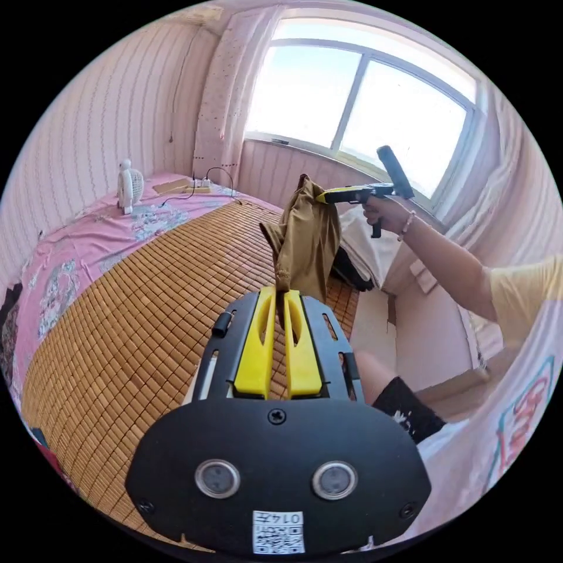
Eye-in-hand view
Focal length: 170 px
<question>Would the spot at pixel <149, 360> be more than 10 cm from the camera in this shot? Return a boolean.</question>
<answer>true</answer>
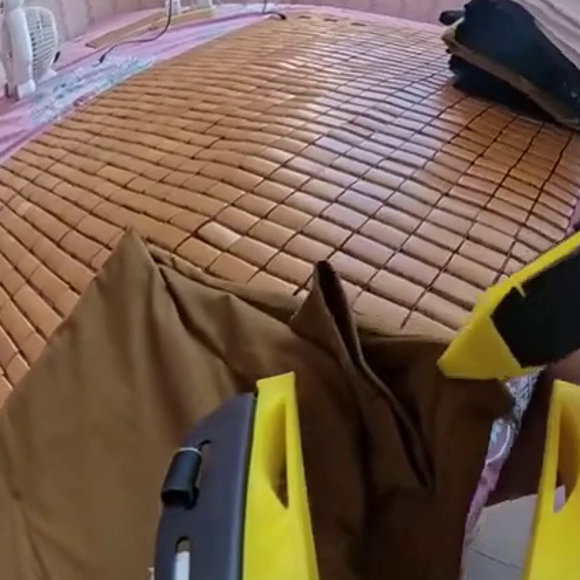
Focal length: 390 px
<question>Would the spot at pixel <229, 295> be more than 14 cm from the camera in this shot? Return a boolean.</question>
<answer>true</answer>
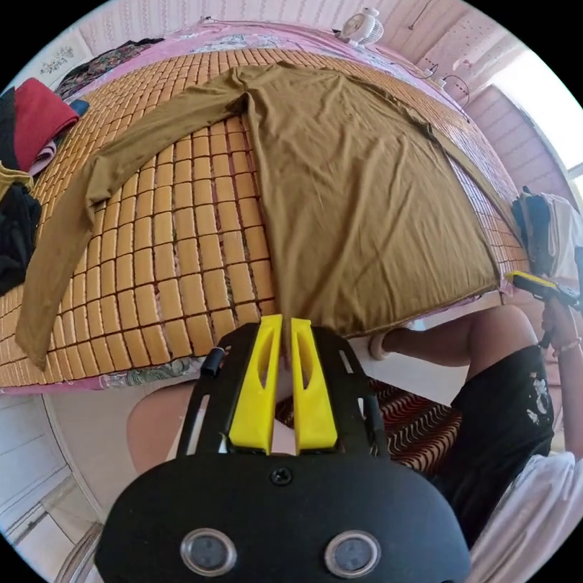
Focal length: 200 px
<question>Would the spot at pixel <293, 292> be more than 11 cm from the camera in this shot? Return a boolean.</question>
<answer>true</answer>
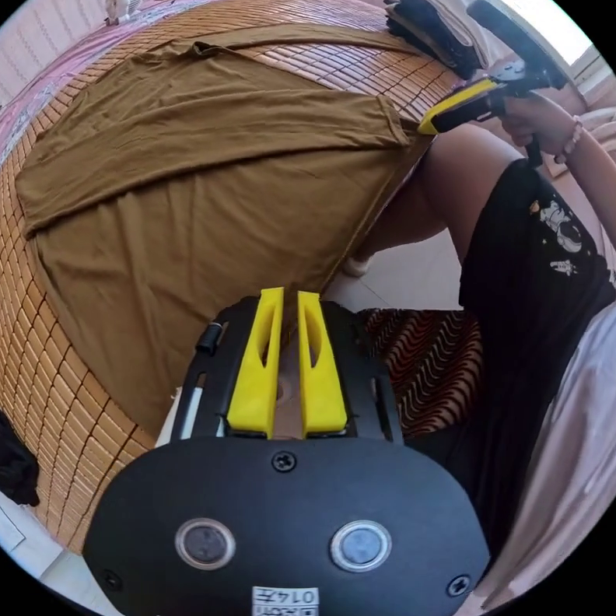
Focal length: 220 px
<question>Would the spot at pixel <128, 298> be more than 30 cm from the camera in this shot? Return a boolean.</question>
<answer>false</answer>
